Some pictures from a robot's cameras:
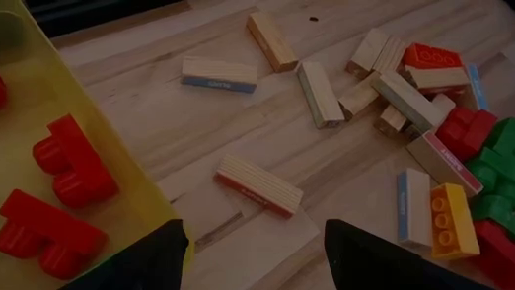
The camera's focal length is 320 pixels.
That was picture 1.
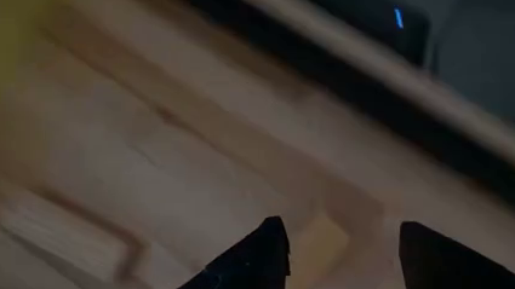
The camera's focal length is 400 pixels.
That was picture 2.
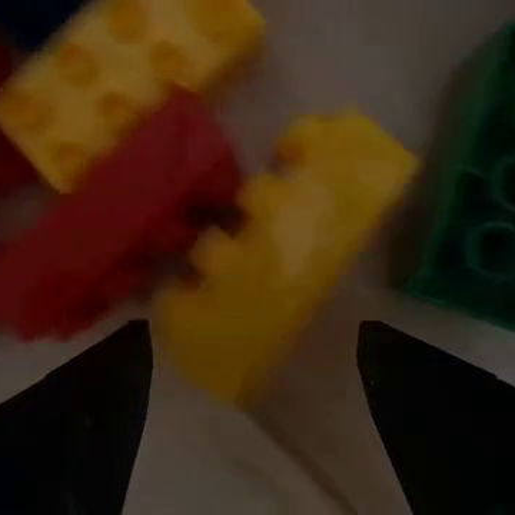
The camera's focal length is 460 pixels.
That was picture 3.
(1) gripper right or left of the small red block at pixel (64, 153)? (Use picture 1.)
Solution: right
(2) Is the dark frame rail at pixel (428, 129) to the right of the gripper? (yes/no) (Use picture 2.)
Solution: yes
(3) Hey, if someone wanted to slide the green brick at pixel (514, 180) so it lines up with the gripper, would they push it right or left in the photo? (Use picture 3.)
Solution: left
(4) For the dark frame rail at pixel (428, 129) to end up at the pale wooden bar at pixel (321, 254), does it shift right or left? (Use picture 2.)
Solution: left
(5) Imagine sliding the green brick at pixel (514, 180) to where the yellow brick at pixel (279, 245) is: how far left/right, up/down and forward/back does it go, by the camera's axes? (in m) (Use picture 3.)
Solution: 0.056 m to the left, 0.015 m down, 0.004 m back
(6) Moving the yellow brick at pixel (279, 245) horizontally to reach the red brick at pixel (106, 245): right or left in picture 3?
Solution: left
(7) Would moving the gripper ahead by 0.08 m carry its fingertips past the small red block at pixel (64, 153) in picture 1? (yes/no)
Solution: no
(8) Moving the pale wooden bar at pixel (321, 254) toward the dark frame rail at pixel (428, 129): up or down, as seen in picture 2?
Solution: up
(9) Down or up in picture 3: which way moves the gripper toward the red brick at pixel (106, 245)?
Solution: up
